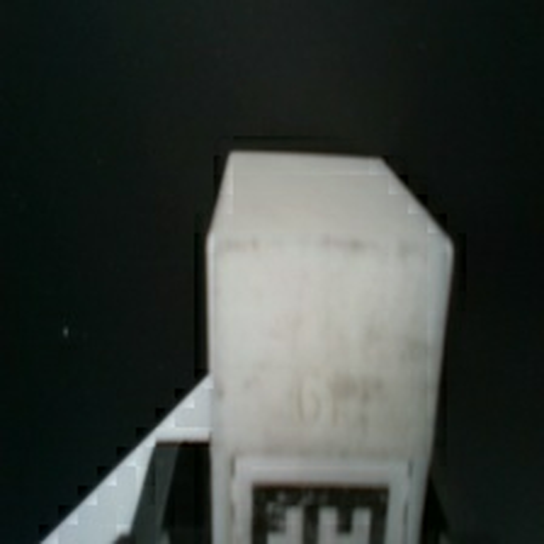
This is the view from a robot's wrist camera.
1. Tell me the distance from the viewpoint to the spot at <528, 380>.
7.8 centimeters, roughly.
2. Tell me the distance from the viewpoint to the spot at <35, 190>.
10.3 centimeters, roughly.
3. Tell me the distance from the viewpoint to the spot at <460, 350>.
8.0 centimeters, roughly.
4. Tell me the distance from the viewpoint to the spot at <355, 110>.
7.5 centimeters, roughly.
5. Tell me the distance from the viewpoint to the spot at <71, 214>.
10.1 centimeters, roughly.
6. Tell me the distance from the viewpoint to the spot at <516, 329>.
7.6 centimeters, roughly.
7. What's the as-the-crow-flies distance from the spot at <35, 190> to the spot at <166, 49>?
About 4.8 centimeters apart.
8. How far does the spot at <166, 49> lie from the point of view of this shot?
The spot at <166, 49> sits about 8.3 centimeters away.
